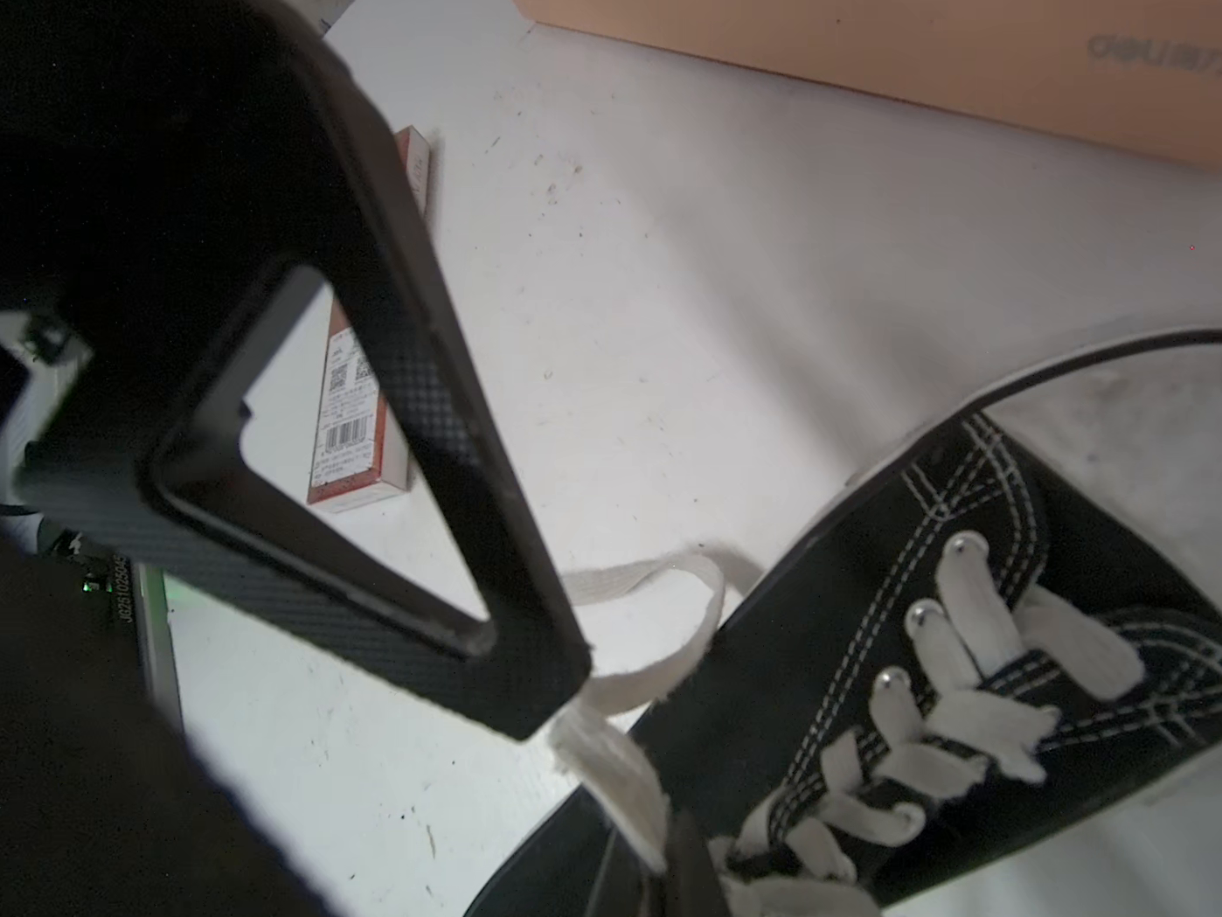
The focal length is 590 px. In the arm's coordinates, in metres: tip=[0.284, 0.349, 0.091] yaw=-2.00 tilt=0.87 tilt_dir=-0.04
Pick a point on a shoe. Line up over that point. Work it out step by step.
Shoe: pixel (1051, 605)
Going straight down, the gripper lands at: (739, 809)
Offset right in the image ≈ 0.070 m
Offset up in the image ≈ 0.040 m
Image right, in the arm's axes = (cos(yaw), sin(yaw)) = (cos(-2.00), sin(-2.00)) = (-0.416, -0.909)
Image up, in the arm's axes = (-sin(yaw), cos(yaw)) = (0.909, -0.416)
Move = offset right × image right + offset up × image up = 0.070 × (-0.416, -0.909) + 0.040 × (0.909, -0.416) = (0.007, -0.080) m
New position = tip + move = (0.284, 0.349) + (0.007, -0.080) = (0.291, 0.269) m
Distance to move = √(0.007² + (-0.080)²) = 0.080 m
Already lined up (within 0.02 m)? 0.080 ≥ 0.02, so no
